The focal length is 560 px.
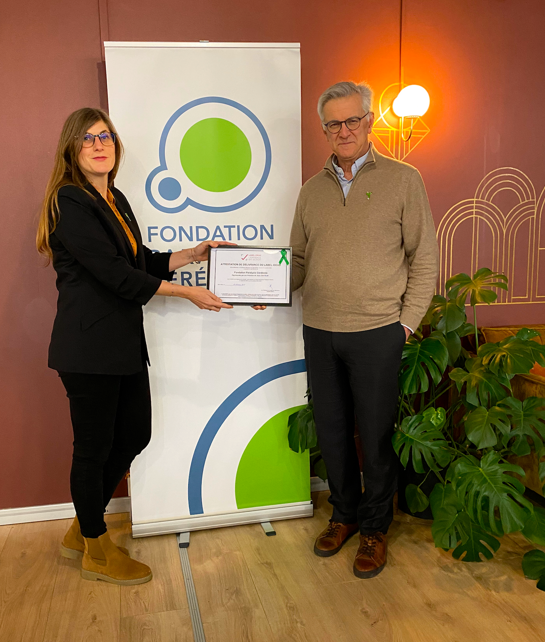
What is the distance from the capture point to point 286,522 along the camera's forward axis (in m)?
2.76

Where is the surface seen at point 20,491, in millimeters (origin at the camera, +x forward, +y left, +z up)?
(2844, 1276, -867)

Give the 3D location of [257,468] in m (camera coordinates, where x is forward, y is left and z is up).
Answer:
(2.73, 0.07, -0.72)

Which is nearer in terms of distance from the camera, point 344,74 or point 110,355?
point 110,355

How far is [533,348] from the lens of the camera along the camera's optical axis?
2.31m

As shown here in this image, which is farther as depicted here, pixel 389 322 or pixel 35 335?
pixel 35 335

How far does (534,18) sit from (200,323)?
2.45 m

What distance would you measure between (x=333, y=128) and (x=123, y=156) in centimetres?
92

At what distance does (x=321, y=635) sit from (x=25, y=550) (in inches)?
57.2

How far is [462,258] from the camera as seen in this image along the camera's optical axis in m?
3.13

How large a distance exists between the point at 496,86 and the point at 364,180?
1378mm

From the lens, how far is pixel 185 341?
258 cm

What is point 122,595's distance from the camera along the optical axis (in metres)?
2.21

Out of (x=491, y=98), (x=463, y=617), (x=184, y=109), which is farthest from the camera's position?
(x=491, y=98)

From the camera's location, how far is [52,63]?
2578mm

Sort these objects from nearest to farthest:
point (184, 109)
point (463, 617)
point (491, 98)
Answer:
point (463, 617), point (184, 109), point (491, 98)

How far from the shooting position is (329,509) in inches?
114

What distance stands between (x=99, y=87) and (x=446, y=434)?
234cm

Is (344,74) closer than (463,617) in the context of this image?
No

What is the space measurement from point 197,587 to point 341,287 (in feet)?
4.38

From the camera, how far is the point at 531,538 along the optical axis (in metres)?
2.19

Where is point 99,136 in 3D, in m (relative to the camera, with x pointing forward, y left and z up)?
(2.08, 0.64, 0.68)

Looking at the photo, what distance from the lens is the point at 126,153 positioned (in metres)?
2.44
